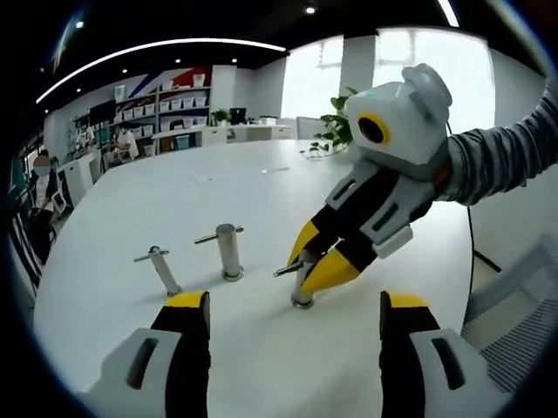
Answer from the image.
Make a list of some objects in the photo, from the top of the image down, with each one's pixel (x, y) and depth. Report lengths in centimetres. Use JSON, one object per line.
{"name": "white storage bin", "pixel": [198, 79], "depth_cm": 338.9}
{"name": "white storage bin", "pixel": [200, 101], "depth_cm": 365.4}
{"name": "white storage bin", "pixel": [187, 103], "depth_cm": 347.2}
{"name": "white storage bin", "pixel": [164, 105], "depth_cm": 315.2}
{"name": "computer monitor", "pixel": [238, 115], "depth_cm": 312.1}
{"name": "green potted plant", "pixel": [221, 117], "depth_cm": 269.2}
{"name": "white storage bin", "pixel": [188, 122], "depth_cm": 373.4}
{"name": "green potted plant", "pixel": [338, 136], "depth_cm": 74.5}

